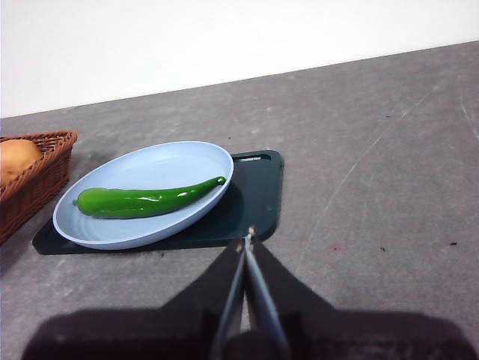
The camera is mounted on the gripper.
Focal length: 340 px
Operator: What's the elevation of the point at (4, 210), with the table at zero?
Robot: It's 4 cm up.
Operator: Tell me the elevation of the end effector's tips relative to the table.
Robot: The drop is 12 cm.
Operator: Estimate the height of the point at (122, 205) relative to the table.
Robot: It's 3 cm up.
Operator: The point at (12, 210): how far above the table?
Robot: It's 3 cm up.
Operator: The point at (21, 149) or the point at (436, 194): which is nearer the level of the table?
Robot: It's the point at (436, 194).
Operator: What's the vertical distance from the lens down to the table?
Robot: It's 22 cm up.
